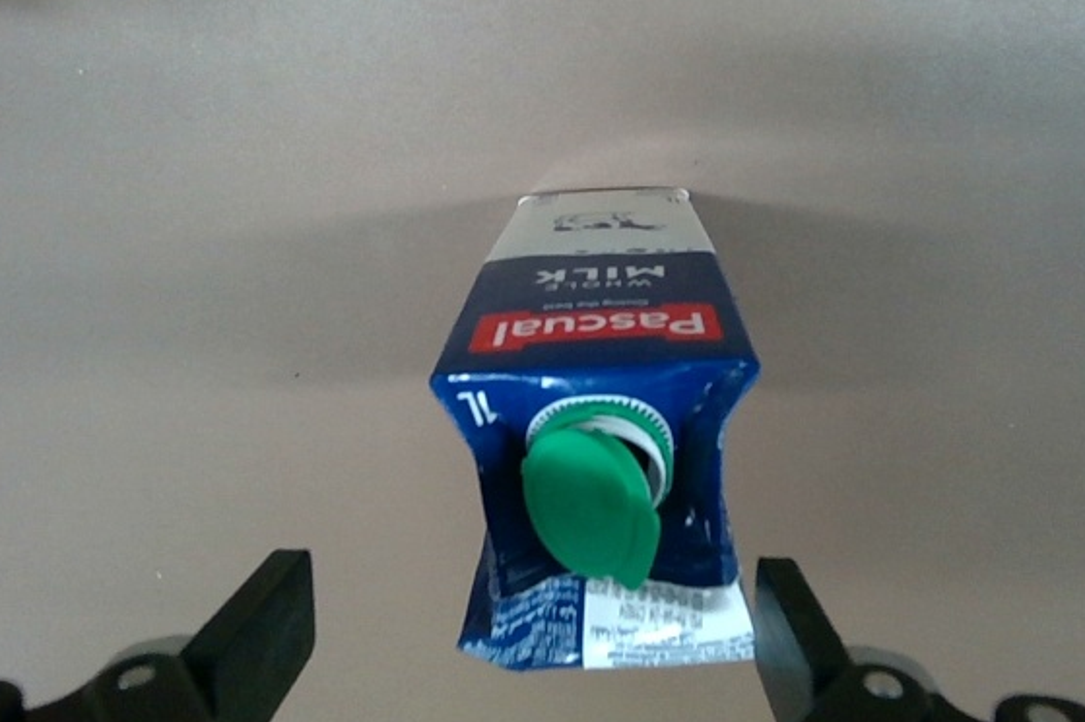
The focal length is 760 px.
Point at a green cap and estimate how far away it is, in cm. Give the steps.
Location: (596, 493)
Endpoints: (577, 571), (610, 396)
Apparent size = √((610 − 577)² + (571 − 396)²) = 178 px
Physical size ≈ 3.5 cm
Distance = focal length × physical size / apparent size = 760 × 3.5 / 178 = 14.9 cm
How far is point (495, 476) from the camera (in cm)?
16.1
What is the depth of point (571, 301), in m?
0.19
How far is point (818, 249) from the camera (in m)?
0.34
